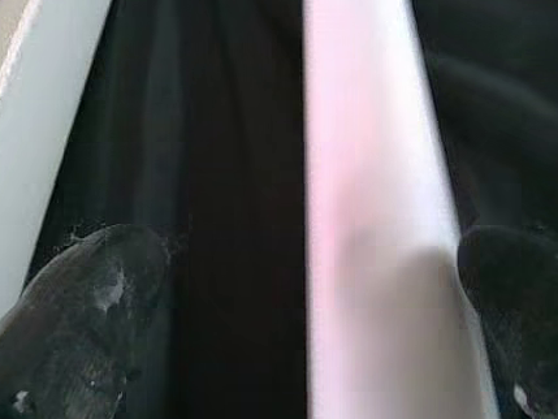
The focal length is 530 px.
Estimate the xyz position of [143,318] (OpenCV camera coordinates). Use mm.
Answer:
(-23, 18, 87)

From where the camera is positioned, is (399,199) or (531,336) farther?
(399,199)

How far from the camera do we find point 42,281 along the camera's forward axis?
7.5cm

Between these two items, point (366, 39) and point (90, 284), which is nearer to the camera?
point (90, 284)

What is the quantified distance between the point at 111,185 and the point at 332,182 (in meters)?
0.06

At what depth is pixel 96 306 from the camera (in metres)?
0.07

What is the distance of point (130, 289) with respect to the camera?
8.2 cm

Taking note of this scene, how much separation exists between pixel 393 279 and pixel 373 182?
0.02m

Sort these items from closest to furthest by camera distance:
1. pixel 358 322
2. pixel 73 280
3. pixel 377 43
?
pixel 73 280, pixel 358 322, pixel 377 43

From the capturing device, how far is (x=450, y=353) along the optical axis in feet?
0.32

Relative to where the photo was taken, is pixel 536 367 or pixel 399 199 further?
pixel 399 199

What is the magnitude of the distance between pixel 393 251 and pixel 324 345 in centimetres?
2.3

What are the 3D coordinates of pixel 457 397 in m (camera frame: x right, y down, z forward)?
(0.031, 0.033, 0.092)

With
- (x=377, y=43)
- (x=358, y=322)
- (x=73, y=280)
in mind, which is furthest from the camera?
(x=377, y=43)

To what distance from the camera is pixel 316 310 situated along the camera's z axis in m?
0.11

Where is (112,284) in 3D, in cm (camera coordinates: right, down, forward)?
(-2.5, 1.1, 7.7)

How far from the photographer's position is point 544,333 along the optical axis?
0.249 ft

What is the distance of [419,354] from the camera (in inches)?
3.81

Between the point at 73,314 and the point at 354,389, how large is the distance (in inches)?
2.10

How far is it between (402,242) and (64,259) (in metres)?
0.06

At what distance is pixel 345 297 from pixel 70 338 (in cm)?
5.6

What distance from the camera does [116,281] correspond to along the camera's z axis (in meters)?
0.08

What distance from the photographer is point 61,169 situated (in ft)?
0.47
